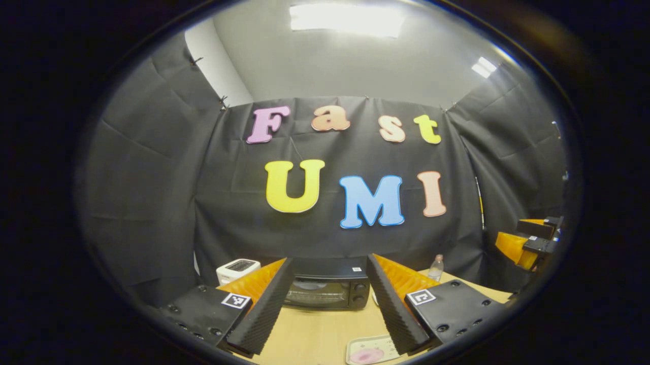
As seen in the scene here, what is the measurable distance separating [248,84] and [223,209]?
2516 mm

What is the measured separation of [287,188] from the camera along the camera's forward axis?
2.983 ft

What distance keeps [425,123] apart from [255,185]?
137.8 centimetres

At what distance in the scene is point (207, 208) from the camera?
0.84 metres

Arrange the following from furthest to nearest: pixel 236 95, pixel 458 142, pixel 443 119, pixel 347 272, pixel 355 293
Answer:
pixel 236 95
pixel 443 119
pixel 458 142
pixel 347 272
pixel 355 293

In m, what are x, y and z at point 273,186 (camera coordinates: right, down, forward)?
(-0.299, 0.006, 0.901)

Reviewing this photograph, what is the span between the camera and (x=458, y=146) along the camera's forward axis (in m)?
0.91

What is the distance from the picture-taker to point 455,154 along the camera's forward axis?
91.5 centimetres

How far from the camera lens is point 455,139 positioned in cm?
94.0

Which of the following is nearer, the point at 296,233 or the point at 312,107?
the point at 296,233

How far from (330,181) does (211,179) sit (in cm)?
80.4

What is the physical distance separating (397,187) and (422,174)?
0.727ft

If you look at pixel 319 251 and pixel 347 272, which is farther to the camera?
pixel 319 251

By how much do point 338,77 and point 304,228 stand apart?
2.39 metres

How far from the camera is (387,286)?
0.08 metres

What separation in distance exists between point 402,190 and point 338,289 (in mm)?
706

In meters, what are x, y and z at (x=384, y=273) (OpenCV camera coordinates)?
(0.046, 0.077, 0.102)

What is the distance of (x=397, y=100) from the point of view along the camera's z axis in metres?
1.17

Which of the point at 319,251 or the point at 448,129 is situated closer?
the point at 319,251

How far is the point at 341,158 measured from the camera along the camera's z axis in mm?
971

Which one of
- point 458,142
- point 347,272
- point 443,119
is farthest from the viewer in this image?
point 443,119

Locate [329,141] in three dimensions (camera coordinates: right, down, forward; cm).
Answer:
(2.8, -33.0, 101.9)

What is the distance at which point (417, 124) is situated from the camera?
106.0cm
